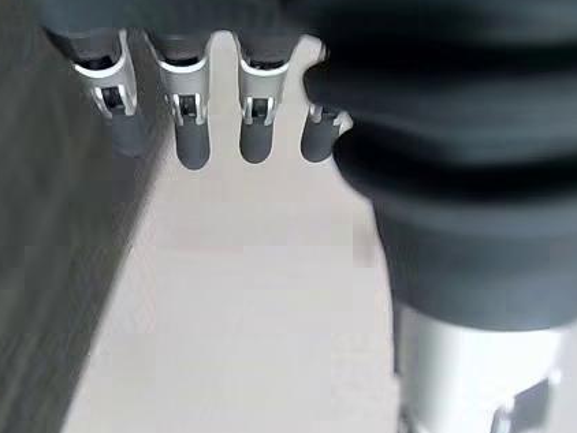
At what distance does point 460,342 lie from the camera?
0.065 meters

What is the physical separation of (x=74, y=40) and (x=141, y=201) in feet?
2.279

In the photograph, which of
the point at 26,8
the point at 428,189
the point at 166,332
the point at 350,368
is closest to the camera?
the point at 428,189

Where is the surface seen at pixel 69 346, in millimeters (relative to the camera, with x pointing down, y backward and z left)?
(219, -668, 372)

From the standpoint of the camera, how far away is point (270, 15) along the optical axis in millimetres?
69

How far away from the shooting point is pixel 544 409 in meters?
0.065

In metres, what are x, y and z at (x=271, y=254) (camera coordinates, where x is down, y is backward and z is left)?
(0.046, -0.501, 0.022)

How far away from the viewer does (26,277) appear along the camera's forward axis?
629 millimetres

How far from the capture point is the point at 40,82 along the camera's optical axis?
2.189 feet

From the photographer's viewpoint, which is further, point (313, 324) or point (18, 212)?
point (18, 212)

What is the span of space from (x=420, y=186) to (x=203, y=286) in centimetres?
51.8

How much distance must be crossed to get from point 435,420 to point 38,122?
0.754 metres

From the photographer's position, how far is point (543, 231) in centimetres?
5.5

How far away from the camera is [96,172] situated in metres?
0.724

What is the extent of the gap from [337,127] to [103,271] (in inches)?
26.92

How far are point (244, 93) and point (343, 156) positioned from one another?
0.307 feet

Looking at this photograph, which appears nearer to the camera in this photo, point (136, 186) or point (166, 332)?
point (166, 332)

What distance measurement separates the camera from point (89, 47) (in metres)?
0.109

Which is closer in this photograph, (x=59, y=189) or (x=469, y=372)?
(x=469, y=372)

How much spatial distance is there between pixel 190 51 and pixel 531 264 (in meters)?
0.105

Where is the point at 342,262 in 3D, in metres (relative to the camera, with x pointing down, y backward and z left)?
(0.048, -0.433, -0.054)

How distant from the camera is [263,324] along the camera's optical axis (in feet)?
1.508

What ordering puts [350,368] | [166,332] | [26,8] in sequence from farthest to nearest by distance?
[26,8]
[166,332]
[350,368]
